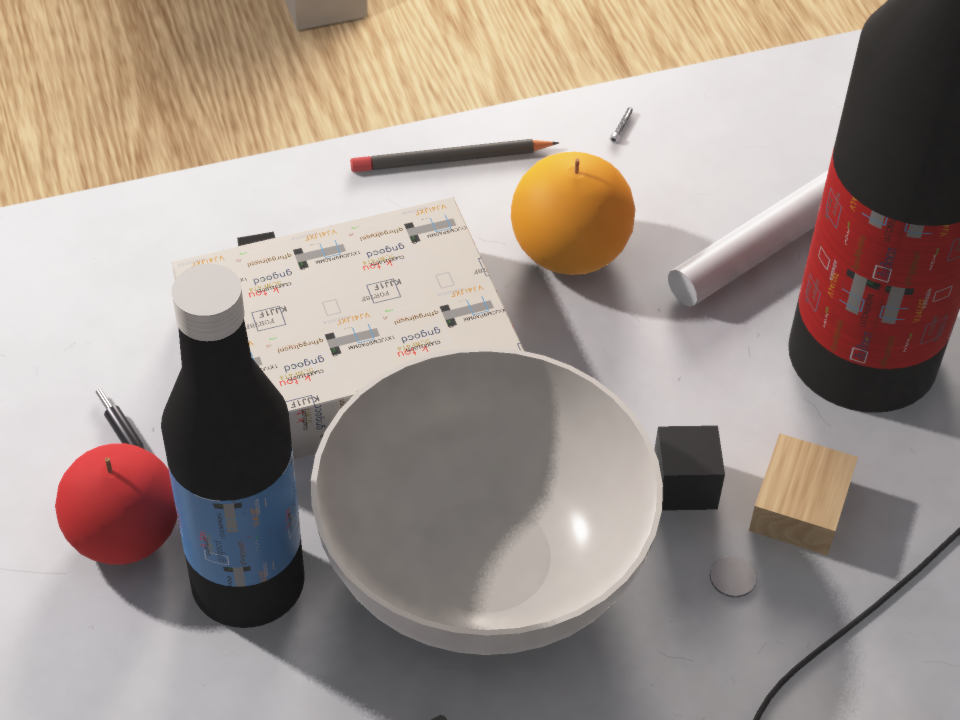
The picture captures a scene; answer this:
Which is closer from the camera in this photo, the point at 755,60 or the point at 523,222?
the point at 523,222

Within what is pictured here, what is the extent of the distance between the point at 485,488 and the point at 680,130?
1.042 feet

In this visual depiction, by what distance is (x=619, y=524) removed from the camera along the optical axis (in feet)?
3.164

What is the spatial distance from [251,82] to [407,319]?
1163 millimetres

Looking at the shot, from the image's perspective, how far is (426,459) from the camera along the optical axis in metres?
1.002

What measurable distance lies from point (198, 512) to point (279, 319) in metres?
0.180

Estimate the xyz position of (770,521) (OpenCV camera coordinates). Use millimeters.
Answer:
(156, 87, 983)

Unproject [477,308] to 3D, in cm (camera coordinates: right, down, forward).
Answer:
(-0.1, -2.9, 103.6)

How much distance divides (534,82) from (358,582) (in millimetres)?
1331

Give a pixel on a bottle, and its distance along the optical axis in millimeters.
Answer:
[230,460], 842 millimeters

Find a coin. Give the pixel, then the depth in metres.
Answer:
(733, 576), 0.976 metres

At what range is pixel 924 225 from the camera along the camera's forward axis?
930mm

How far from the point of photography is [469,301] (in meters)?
1.039

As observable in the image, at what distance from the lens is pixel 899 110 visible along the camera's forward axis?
88.3 cm

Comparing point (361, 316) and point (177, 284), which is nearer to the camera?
point (177, 284)

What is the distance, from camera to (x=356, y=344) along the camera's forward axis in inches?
40.05

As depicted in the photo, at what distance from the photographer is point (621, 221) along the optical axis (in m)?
1.074

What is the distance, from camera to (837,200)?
95.8cm
